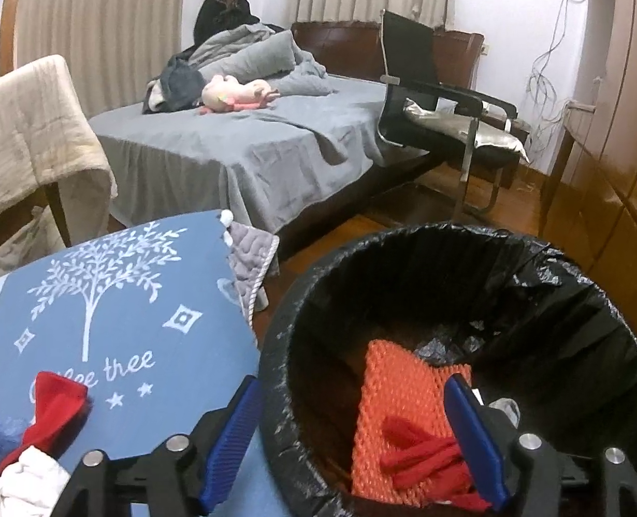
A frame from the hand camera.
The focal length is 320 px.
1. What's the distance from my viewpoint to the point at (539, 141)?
177.3 cm
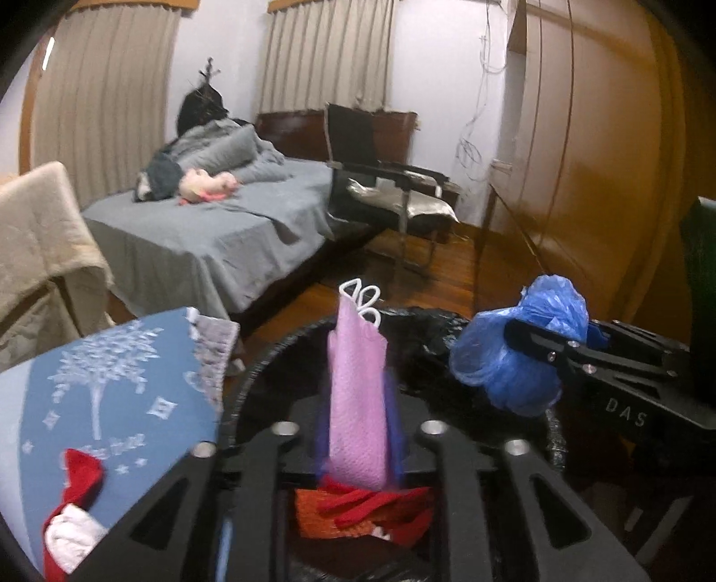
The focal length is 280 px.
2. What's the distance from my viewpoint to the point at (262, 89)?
213.7 cm
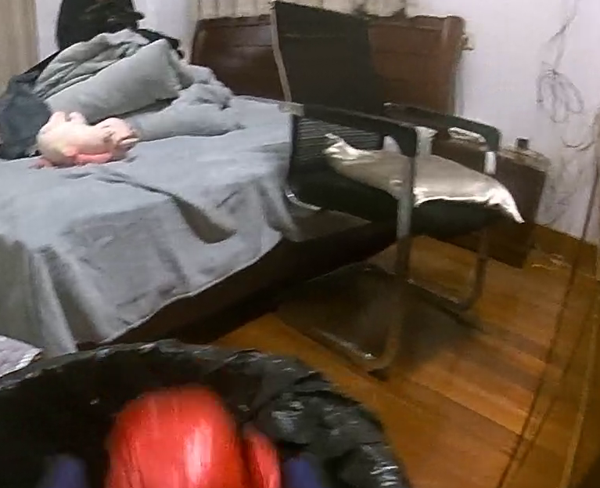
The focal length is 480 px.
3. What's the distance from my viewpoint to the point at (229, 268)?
119.8 cm
